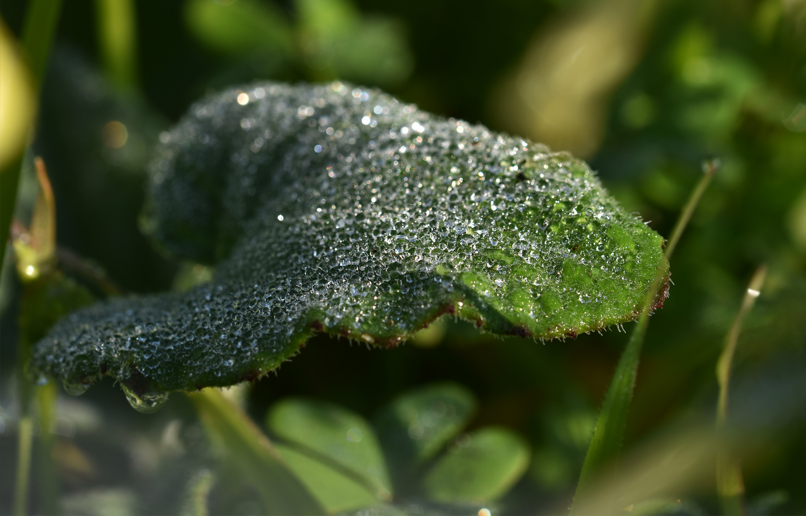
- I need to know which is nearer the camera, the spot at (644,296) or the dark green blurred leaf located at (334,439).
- the spot at (644,296)
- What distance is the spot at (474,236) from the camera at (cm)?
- roughly 5.8 cm
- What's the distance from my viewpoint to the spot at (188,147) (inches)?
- roughly 3.0 in
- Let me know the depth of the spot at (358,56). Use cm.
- roughly 10.5 cm
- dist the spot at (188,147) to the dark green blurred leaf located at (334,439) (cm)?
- roughly 2.8 cm
